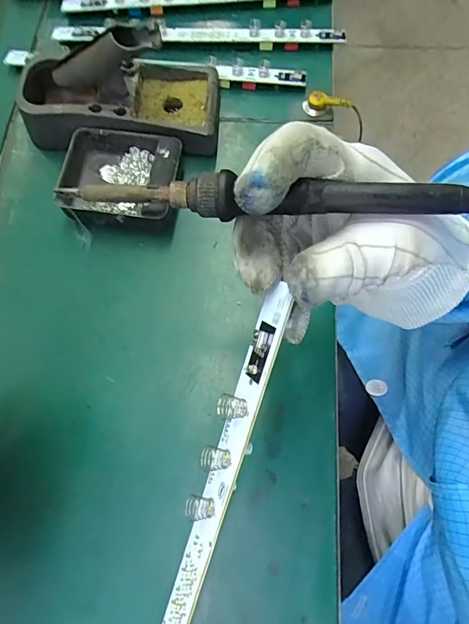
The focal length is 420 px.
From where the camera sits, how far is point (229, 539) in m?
0.28

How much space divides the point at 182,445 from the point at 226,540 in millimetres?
68

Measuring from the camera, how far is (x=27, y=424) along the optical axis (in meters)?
0.30

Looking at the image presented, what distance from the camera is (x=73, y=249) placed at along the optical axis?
34.3 cm

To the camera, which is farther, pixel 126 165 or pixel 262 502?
pixel 126 165

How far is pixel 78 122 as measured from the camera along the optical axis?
356 mm

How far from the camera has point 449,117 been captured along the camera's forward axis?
1329 millimetres

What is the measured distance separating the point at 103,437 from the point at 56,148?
263 mm

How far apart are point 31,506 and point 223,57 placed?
419mm

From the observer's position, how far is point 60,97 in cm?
40.0

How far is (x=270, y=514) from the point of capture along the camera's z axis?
28.2 cm

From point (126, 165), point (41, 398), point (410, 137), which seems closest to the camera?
point (41, 398)

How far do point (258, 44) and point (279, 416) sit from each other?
0.36 meters

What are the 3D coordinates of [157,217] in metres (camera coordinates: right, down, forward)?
(-0.060, -0.074, 0.327)

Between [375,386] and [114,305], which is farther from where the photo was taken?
[375,386]

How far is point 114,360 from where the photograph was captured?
0.32 m

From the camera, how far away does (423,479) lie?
31.2 centimetres

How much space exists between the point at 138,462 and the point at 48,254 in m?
0.18

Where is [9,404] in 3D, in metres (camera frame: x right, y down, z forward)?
(-0.167, 0.069, 0.310)

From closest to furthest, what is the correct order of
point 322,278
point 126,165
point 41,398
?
point 322,278
point 41,398
point 126,165

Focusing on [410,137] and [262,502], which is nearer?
[262,502]

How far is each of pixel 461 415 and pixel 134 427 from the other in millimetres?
218

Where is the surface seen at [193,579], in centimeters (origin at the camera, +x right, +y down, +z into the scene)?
(-1.9, 12.4, 19.3)
